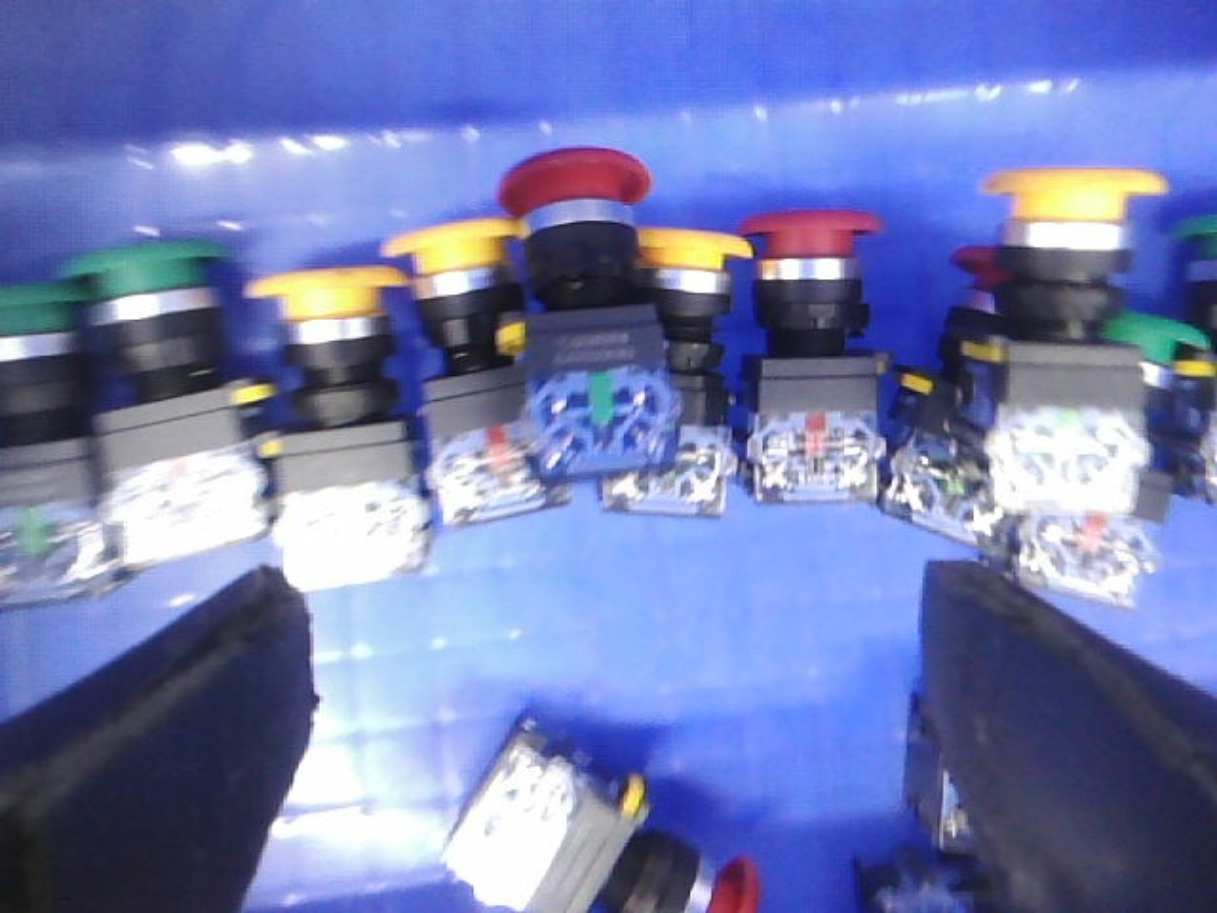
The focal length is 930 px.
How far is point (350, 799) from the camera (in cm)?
26.5
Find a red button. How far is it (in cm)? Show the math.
Location: (575, 185)
Endpoints: (499, 188), (649, 170)
Apparent size = √((649 - 499)² + (188 - 170)²) = 151 px
Real size ≈ 3.7 cm
Depth = focal length × real size / apparent size = 930 × 3.7 / 151 = 22.8 cm
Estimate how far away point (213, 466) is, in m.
0.234
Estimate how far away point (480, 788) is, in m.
0.245
